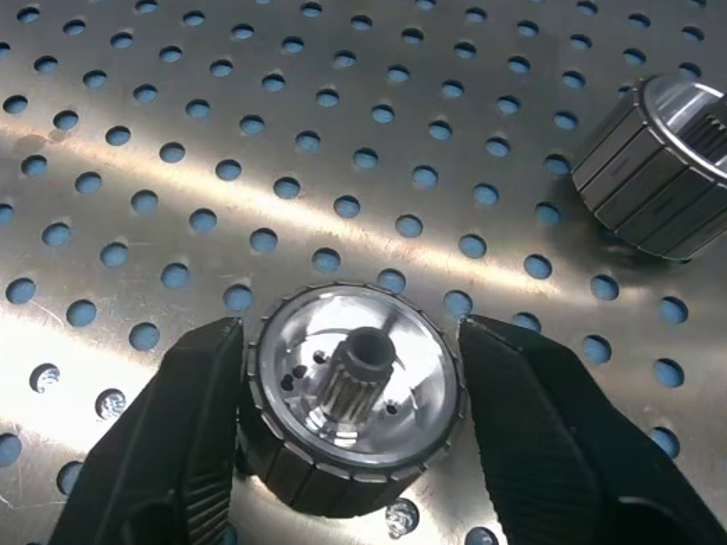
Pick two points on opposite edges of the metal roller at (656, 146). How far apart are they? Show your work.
Actual span ≈ 4.1 cm
Opposite edges: (656, 77), (656, 255)
Span in the image = 255 − 77 = 178 px
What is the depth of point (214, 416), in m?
0.08
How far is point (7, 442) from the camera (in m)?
0.11
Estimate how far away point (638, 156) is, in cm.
11.6
